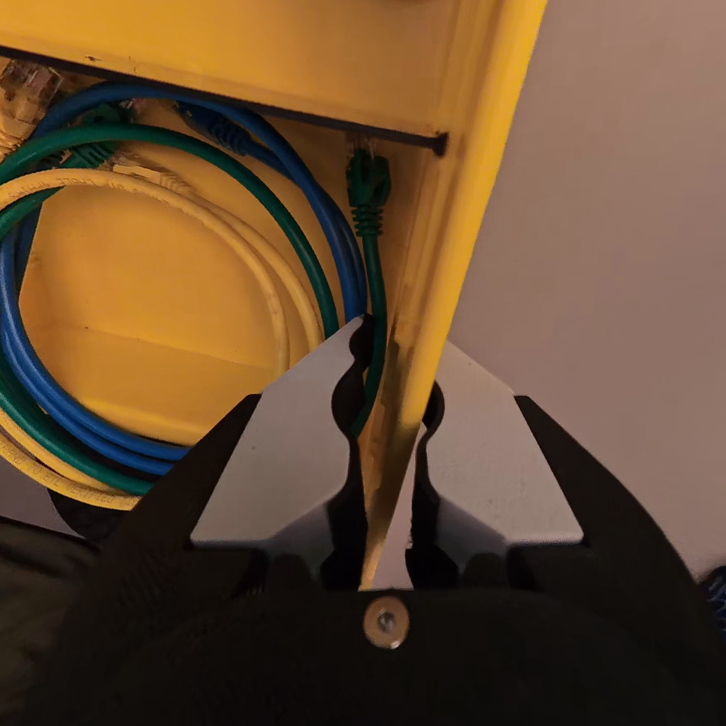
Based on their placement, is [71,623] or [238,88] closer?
[71,623]

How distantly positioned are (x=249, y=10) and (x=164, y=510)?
15.8 centimetres

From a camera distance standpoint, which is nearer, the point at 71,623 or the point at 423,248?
the point at 71,623

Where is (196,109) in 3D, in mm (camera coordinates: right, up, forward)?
(-59, 91, 142)

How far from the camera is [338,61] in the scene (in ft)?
0.438

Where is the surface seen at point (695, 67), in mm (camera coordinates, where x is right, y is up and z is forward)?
(112, 99, 118)

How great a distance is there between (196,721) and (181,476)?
42mm

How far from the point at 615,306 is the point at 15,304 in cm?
26.3

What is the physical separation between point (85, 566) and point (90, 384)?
0.339 metres

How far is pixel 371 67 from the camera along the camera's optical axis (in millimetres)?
132

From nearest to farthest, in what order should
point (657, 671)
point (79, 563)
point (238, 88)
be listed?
1. point (657, 671)
2. point (238, 88)
3. point (79, 563)

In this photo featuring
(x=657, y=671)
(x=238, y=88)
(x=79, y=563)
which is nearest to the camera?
(x=657, y=671)

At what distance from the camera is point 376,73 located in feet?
0.436

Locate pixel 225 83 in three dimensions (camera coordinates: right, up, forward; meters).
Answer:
(-0.049, 0.102, 0.142)

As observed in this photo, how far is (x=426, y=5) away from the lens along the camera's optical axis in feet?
0.398

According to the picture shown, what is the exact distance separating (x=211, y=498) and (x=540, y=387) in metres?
0.173

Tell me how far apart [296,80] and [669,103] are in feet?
0.434

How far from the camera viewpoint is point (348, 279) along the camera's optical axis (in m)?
0.146

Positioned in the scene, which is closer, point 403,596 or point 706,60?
point 403,596

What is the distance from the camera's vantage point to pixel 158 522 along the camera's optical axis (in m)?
0.071

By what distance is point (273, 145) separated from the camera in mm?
137

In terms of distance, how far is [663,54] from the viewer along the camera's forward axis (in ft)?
0.388

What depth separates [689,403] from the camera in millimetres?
185
